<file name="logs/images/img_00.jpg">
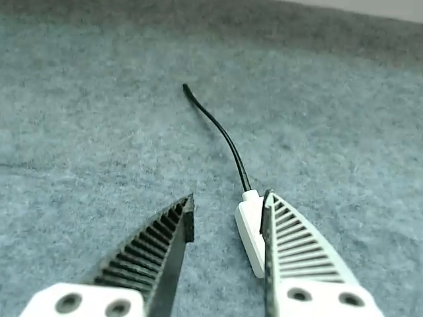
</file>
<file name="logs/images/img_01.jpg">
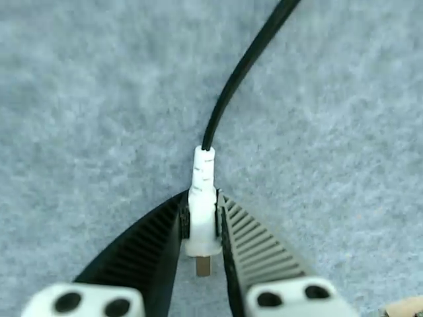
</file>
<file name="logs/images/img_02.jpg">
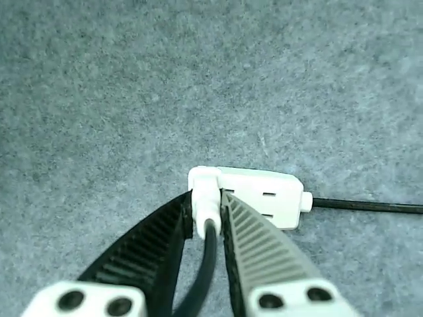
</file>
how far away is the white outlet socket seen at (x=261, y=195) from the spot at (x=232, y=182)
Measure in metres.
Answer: Straight line: 0.017m.
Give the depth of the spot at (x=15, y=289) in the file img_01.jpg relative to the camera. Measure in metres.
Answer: The camera is 0.145m from the spot at (x=15, y=289) in the file img_01.jpg.
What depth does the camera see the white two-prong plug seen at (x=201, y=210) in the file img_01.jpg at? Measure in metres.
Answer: Close to 0.119m.
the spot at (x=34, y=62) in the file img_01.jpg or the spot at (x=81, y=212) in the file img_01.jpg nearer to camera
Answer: The spot at (x=34, y=62) in the file img_01.jpg, by the look of it.
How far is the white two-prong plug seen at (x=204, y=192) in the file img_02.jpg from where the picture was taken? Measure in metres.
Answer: Around 0.128m.
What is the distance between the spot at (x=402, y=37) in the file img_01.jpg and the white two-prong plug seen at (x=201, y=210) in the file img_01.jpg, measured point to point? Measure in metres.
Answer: My estimate is 0.094m.
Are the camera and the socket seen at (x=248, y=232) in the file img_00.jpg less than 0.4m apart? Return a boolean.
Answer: True
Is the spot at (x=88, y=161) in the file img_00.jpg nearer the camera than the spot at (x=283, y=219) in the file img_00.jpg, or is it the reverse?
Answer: The spot at (x=283, y=219) in the file img_00.jpg, it seems.
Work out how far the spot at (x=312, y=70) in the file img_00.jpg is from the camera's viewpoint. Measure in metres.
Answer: Around 0.311m.
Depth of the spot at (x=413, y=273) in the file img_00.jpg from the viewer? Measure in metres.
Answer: Roughly 0.207m from the viewpoint.
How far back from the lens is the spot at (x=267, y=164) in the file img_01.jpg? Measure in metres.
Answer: It's 0.121m away.
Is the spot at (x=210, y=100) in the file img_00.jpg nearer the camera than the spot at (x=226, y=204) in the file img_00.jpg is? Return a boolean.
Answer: False
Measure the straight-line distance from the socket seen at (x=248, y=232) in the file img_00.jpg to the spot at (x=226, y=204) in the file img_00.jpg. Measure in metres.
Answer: About 0.034m, straight-line.
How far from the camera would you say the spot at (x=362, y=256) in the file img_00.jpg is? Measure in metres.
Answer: Approximately 0.210m.
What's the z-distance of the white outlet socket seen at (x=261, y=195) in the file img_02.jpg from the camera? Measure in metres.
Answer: 0.155m.
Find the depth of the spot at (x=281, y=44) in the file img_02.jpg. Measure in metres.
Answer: It's about 0.157m away.
